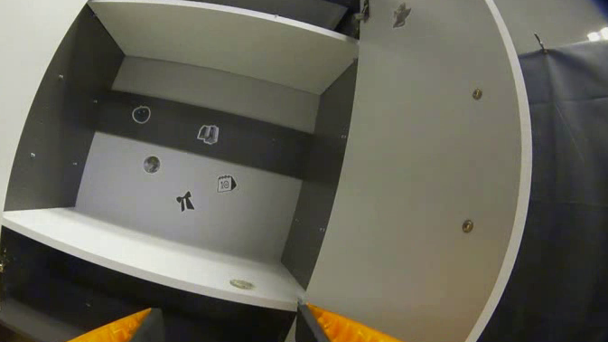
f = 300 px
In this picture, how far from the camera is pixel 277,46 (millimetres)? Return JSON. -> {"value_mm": 491}
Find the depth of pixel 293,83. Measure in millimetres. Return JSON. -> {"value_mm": 651}
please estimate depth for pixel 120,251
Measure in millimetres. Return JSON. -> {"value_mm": 356}
